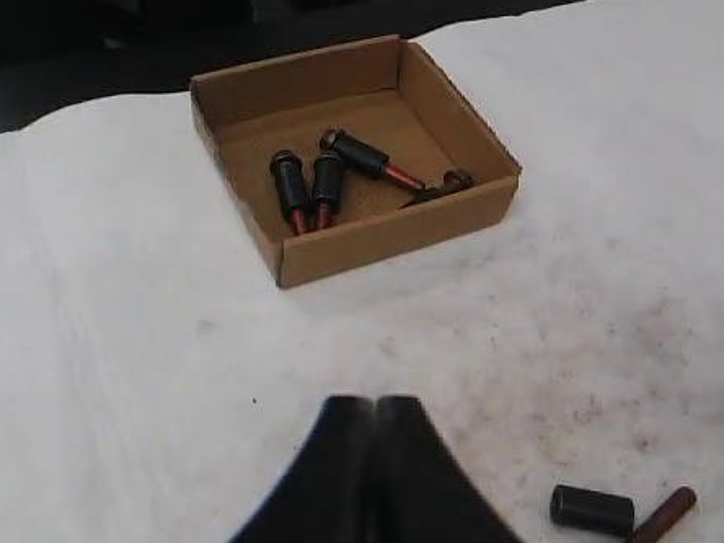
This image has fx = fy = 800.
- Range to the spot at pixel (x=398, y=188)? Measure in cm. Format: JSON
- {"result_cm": 51.5}
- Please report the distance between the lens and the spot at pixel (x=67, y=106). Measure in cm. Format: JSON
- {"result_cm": 53.0}
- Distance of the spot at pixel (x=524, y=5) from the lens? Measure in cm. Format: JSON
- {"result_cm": 67.6}
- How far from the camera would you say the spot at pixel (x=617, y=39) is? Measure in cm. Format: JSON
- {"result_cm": 65.4}
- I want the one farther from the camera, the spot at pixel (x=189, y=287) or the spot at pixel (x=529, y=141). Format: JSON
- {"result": "spot at pixel (x=529, y=141)"}
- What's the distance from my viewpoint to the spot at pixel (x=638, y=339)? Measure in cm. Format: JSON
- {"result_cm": 45.6}
